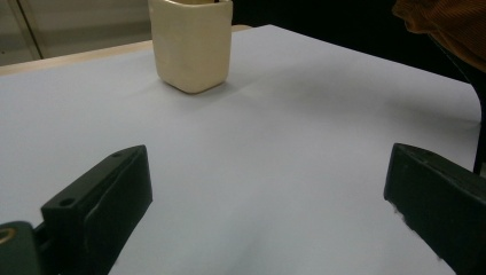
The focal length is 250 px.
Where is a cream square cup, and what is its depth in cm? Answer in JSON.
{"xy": [191, 22], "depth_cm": 27.4}
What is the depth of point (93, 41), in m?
1.339
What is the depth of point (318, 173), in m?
0.239
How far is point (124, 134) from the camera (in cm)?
25.8
